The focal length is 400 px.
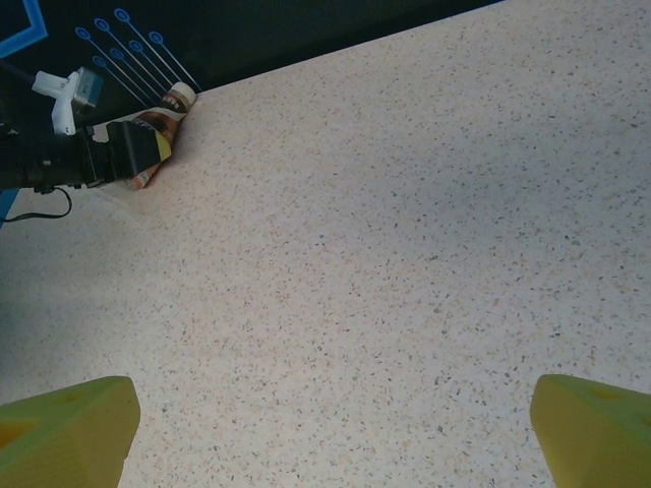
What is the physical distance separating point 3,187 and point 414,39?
45.4 centimetres

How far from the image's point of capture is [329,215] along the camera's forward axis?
1.270ft

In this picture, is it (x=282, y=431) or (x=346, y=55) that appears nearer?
(x=282, y=431)

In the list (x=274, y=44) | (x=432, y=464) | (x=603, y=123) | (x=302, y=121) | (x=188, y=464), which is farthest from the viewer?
(x=274, y=44)

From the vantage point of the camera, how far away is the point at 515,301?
287mm

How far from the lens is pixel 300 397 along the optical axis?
324 millimetres

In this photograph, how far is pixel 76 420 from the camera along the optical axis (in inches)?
2.84

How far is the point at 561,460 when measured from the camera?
83mm

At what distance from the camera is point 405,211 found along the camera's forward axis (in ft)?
1.162

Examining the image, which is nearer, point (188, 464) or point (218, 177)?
point (188, 464)

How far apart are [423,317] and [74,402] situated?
266 mm

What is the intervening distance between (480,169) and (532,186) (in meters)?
0.045

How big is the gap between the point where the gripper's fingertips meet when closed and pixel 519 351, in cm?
22.6

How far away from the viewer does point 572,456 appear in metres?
0.080

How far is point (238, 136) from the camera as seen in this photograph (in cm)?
49.4

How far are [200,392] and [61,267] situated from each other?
0.319 metres

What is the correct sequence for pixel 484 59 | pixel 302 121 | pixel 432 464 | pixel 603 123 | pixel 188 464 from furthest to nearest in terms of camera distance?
1. pixel 302 121
2. pixel 484 59
3. pixel 188 464
4. pixel 603 123
5. pixel 432 464

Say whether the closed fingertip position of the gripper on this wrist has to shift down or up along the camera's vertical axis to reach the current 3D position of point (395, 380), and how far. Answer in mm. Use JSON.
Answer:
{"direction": "down", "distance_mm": 65}

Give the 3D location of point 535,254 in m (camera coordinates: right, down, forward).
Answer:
(0.155, 0.005, 0.294)

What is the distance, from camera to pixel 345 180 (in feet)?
1.301

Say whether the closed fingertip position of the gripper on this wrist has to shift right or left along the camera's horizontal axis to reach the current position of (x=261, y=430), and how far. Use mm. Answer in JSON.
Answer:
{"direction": "left", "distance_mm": 55}

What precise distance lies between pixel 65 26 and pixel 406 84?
0.448m

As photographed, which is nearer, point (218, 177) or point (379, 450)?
point (379, 450)

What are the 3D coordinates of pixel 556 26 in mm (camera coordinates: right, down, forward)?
(215, -207, 368)

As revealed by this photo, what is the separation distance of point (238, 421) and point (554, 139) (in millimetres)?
354

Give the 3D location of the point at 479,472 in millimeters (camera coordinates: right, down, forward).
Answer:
(98, 145, 254)

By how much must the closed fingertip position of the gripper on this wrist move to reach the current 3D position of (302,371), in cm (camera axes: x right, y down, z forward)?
(-2.2, 6.9, 24.0)
